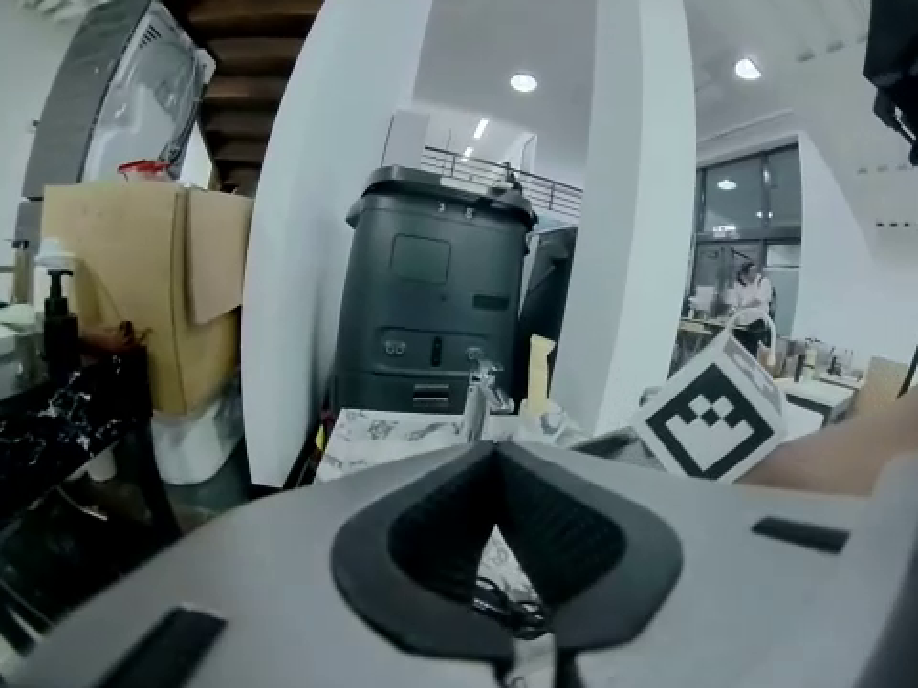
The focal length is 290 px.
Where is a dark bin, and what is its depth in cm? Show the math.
Pixel: (435, 260)
Edge pixels: (345, 285), (518, 300)
Size in the image = sqrt((518 - 345)**2 + (300 - 285)**2) = 174 px
Physical size ~ 51.8 cm
Depth = focal length * physical size / size in the image = 290 * 51.8 / 174 = 86.3 cm
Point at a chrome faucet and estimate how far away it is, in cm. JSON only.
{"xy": [486, 396], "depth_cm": 43.4}
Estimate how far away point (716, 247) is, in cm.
527.7
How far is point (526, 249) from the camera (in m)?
0.985
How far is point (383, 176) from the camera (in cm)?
69.6
